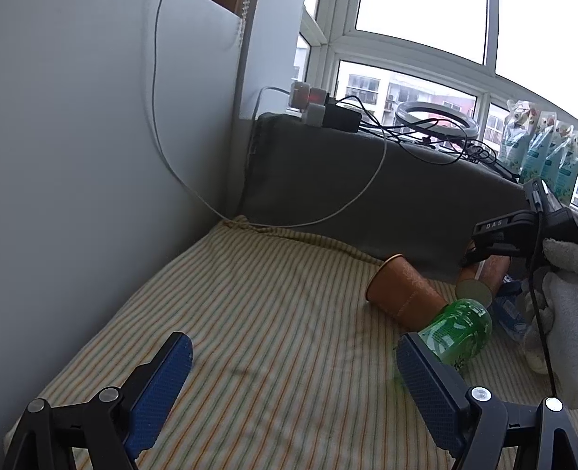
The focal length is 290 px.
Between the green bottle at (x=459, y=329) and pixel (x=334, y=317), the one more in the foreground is the green bottle at (x=459, y=329).
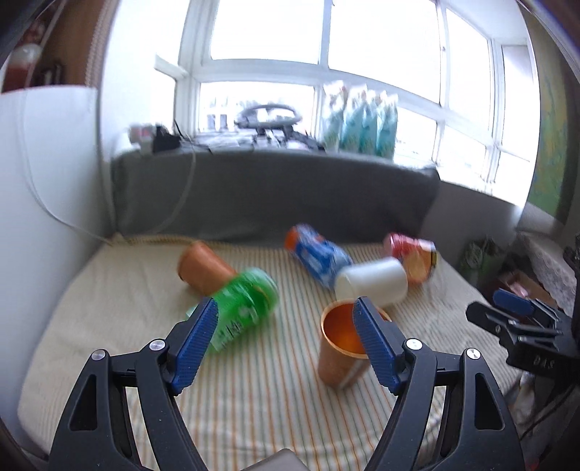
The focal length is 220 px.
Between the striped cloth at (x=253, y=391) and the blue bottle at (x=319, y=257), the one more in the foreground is the striped cloth.
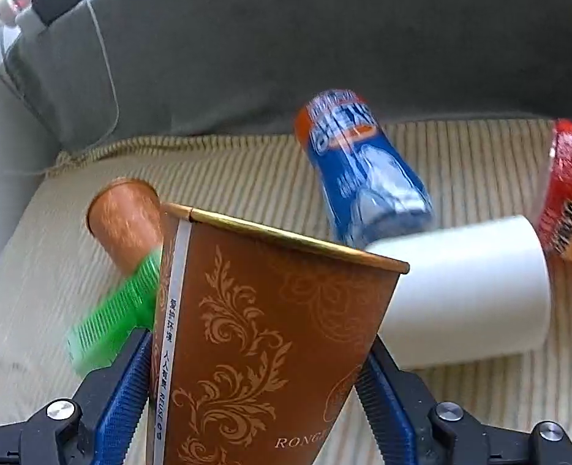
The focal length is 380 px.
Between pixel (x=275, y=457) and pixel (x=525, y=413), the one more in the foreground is pixel (x=275, y=457).
